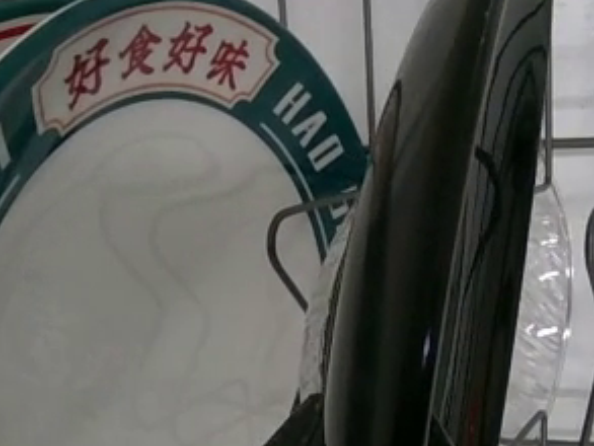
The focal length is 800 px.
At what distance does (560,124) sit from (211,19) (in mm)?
133

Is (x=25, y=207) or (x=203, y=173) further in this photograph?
(x=203, y=173)

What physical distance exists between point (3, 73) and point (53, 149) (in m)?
0.024

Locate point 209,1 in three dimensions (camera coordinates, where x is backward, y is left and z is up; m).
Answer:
(-0.213, 0.021, 0.055)

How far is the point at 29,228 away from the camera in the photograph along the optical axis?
18.4 centimetres

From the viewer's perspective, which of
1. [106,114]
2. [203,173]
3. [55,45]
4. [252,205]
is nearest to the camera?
[55,45]

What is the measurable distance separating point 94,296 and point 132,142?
0.040 meters

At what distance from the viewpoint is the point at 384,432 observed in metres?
0.089

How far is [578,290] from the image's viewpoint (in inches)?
11.25

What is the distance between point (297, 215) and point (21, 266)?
109 mm

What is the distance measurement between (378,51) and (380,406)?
22.6 centimetres

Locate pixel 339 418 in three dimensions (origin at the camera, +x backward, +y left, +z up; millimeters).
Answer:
(-93, -5, -23)

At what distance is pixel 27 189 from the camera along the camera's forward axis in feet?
0.595

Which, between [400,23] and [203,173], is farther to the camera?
[400,23]

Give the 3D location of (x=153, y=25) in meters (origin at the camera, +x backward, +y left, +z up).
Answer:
(-0.200, 0.033, 0.046)

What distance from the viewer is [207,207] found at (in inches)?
9.57

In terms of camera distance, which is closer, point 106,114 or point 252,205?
point 106,114

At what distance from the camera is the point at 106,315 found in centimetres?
21.0

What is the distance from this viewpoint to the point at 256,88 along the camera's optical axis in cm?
24.3

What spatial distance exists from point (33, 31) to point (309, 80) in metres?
0.101

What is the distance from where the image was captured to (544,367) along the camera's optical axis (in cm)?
28.5

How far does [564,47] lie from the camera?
0.907 ft

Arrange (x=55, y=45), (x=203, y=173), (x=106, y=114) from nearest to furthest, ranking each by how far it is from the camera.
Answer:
(x=55, y=45) → (x=106, y=114) → (x=203, y=173)
